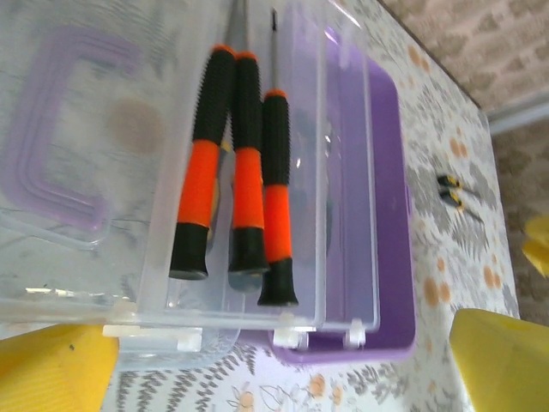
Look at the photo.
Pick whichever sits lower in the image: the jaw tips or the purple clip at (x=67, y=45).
the jaw tips
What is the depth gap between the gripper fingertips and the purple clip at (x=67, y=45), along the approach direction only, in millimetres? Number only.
167
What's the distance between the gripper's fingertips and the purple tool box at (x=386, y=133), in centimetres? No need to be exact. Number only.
29
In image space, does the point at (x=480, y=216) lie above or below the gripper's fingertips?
above
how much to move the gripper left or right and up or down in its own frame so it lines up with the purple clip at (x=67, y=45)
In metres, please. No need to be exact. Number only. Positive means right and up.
[-0.14, 0.07]
